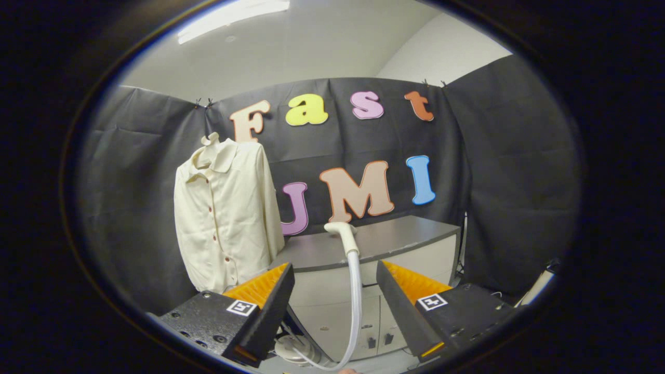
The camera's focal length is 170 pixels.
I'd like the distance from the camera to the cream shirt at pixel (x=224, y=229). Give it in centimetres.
Around 39 centimetres.
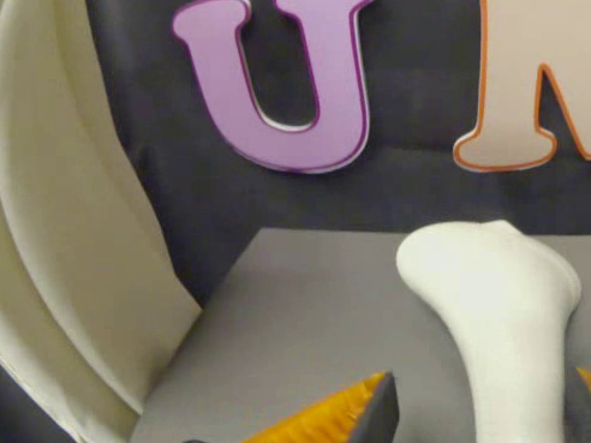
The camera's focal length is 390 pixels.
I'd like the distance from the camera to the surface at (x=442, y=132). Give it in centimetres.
Around 38 centimetres.
